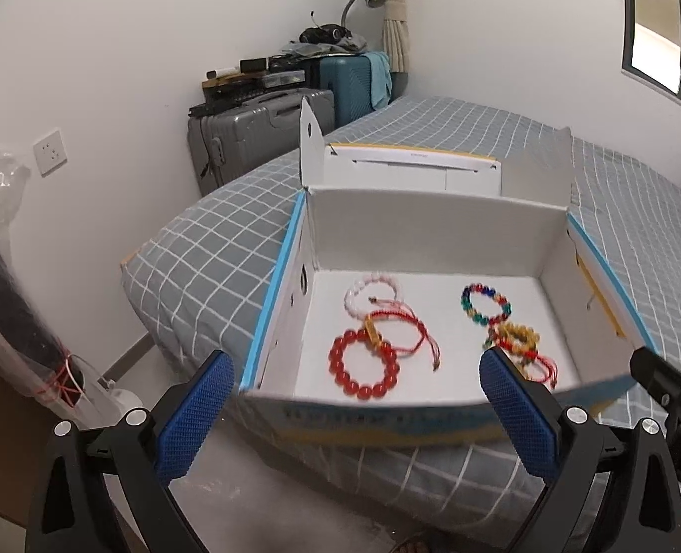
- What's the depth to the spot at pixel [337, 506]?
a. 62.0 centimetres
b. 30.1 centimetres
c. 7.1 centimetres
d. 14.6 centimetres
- a. 62.0 centimetres
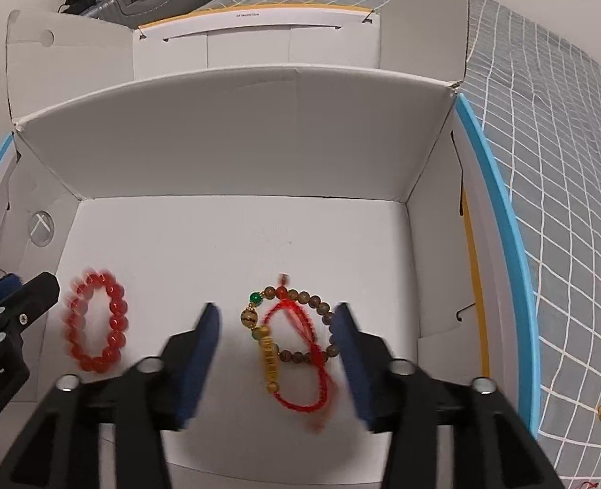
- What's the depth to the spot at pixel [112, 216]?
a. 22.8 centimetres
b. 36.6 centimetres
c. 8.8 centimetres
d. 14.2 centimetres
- a. 22.8 centimetres
